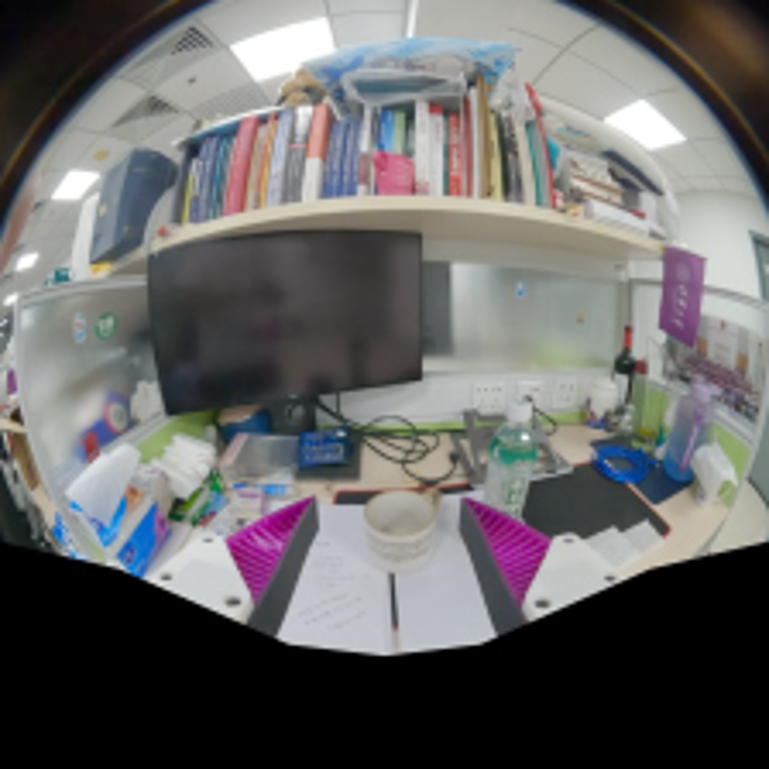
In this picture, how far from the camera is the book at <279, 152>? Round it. About 40 centimetres
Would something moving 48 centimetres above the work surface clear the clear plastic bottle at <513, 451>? Yes
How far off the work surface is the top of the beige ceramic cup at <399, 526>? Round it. About 8 centimetres
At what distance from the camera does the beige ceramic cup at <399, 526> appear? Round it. About 40 centimetres
